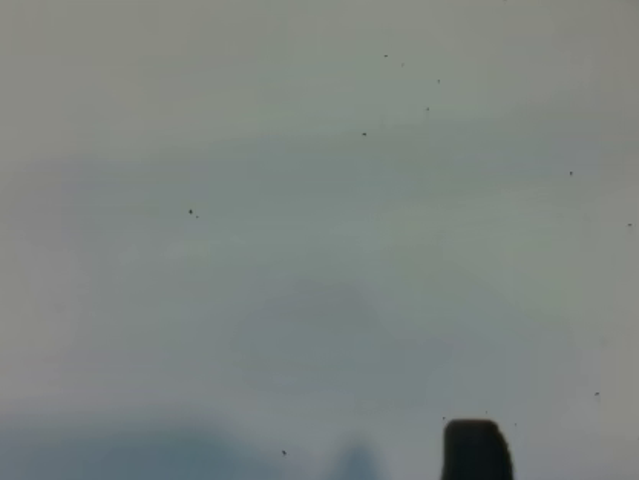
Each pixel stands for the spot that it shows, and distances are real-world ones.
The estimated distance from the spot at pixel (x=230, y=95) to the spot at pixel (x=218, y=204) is 6.6 cm.
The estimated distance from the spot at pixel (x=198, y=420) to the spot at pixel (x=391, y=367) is 7.8 cm.
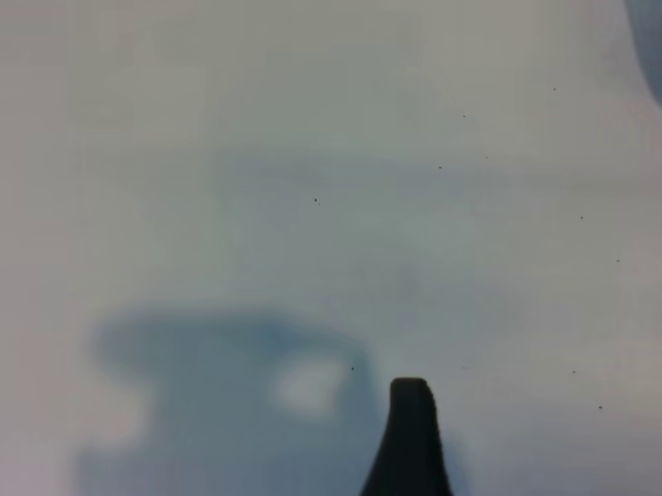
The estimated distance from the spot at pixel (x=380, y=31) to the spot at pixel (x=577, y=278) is 26.4 cm.
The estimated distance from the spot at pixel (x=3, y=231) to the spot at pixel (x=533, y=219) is 34.7 cm.
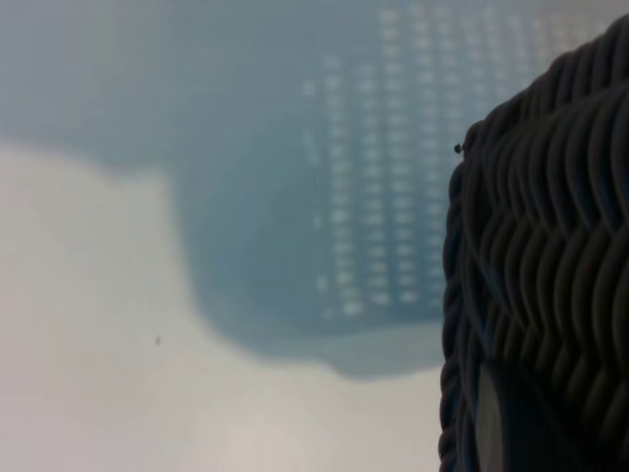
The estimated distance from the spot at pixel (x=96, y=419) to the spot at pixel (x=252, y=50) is 13.8 cm.
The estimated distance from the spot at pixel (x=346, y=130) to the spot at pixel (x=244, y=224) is 5.2 cm.
